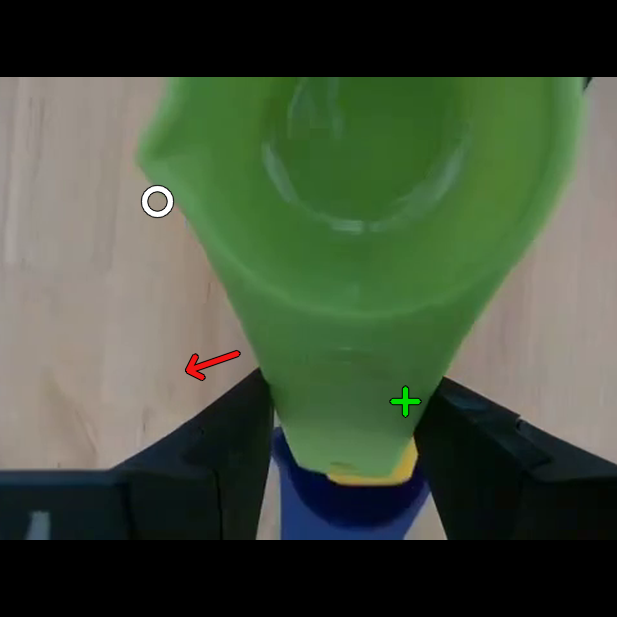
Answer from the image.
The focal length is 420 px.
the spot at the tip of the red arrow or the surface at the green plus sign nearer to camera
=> the surface at the green plus sign
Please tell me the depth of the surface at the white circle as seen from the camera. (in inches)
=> 6.6 inches
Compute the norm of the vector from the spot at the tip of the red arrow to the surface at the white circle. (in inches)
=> 2.7 inches
